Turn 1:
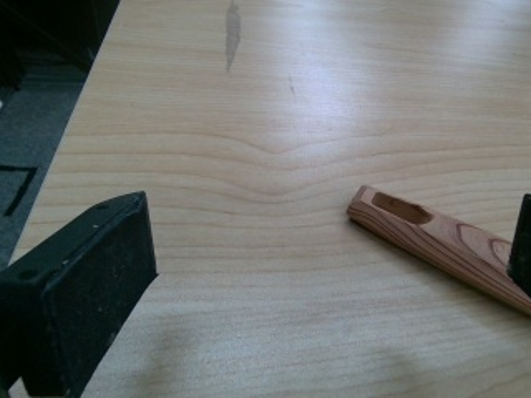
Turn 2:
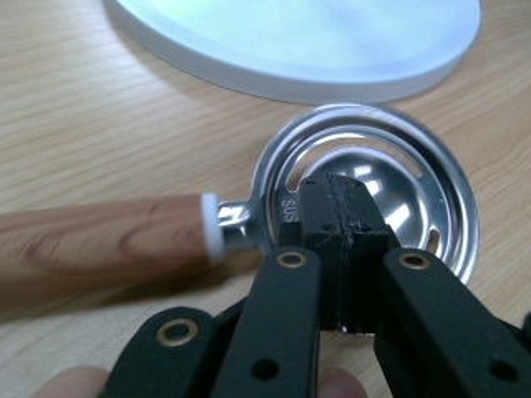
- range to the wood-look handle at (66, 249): 9.2 cm
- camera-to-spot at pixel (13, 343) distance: 9.3 cm
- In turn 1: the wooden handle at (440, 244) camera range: 12.4 cm
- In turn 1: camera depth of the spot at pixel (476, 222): 14.6 cm
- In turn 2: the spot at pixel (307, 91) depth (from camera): 14.5 cm
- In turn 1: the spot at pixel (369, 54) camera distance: 23.0 cm
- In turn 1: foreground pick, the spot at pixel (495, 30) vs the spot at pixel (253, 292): the spot at pixel (253, 292)
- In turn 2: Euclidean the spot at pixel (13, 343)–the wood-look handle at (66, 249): 2.7 cm
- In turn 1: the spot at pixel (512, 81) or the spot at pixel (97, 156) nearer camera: the spot at pixel (97, 156)
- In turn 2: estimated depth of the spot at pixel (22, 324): 9.6 cm
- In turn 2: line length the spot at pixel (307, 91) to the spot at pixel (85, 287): 10.4 cm
